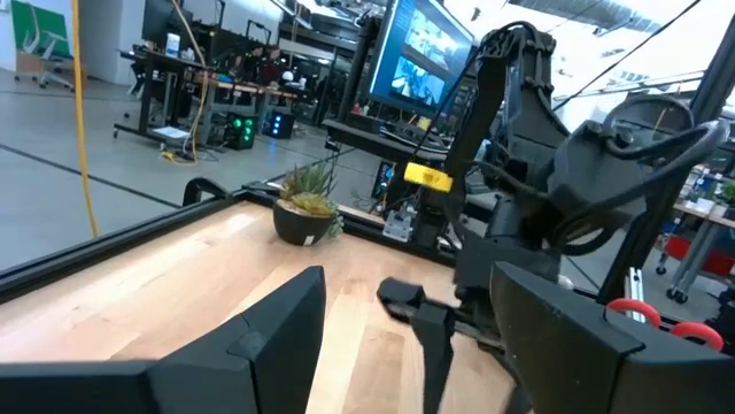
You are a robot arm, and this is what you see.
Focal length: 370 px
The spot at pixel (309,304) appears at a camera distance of 0.09 m.
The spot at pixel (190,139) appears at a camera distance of 3.80 m.
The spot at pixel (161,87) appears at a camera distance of 4.01 m.
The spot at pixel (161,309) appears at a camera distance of 0.36 m.
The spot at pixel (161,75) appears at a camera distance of 3.96 m.
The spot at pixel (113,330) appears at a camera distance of 0.32 m.
